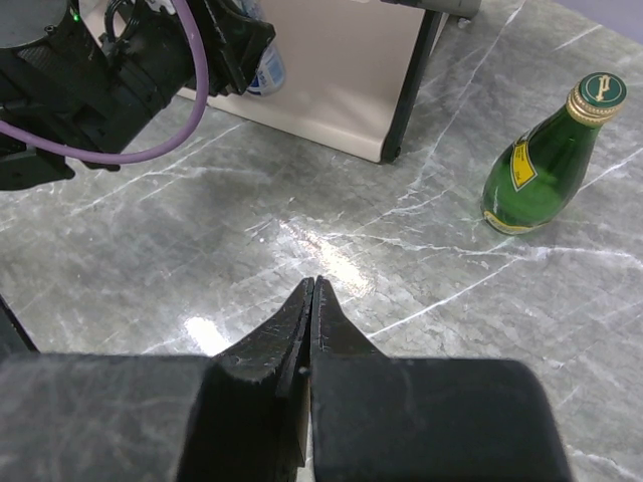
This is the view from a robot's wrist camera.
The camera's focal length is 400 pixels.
Operator: Roughly how far is the point at (585, 58) from the point at (177, 304) in the actual scene, in cm? A rough figure will do.
Robot: 53 centimeters.
Operator: ok so the point at (613, 216) and the point at (87, 251), which one is further away from the camera in this shot
Robot: The point at (87, 251).
Operator: Which is farther away in this picture, the point at (201, 87) or the point at (566, 70)?
Robot: The point at (566, 70).
